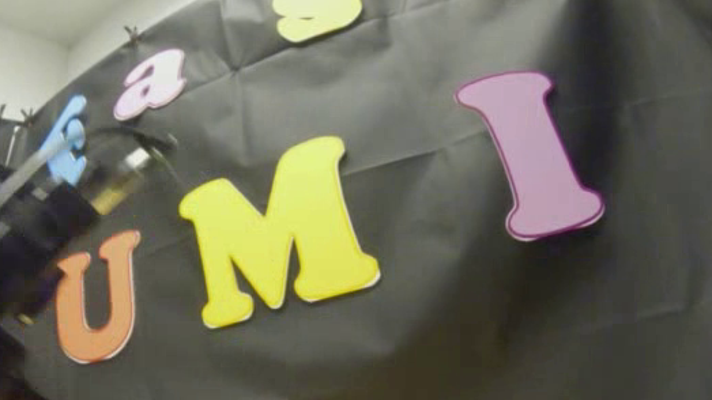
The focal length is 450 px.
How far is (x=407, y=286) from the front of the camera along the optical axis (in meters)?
0.61

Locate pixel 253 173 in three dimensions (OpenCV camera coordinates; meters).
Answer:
(-0.189, -0.063, 0.813)

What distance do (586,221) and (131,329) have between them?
2.759ft

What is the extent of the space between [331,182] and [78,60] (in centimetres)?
182.8

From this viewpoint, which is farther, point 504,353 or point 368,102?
point 368,102

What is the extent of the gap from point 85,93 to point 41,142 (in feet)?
0.84

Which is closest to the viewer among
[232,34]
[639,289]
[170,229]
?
[639,289]

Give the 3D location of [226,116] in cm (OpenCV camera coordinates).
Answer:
(-27.0, -21.8, 90.4)

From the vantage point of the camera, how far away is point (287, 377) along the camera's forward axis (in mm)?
608

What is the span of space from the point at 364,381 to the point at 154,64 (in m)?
1.08

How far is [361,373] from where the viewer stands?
0.58m

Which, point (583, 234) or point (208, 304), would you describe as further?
point (208, 304)

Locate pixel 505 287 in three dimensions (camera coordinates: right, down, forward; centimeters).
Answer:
(20.4, 12.7, 55.7)

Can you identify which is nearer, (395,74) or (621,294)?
(621,294)

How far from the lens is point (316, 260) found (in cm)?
68.3

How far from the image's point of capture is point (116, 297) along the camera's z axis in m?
0.82

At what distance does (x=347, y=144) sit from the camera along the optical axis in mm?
757

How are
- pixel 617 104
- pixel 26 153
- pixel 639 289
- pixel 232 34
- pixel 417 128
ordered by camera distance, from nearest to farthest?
pixel 639 289
pixel 617 104
pixel 417 128
pixel 232 34
pixel 26 153

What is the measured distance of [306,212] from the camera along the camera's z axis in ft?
2.39

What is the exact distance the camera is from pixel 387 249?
2.121 ft

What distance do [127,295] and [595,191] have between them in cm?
88.3

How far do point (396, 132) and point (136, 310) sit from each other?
629 mm

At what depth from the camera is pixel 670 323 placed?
0.46 meters
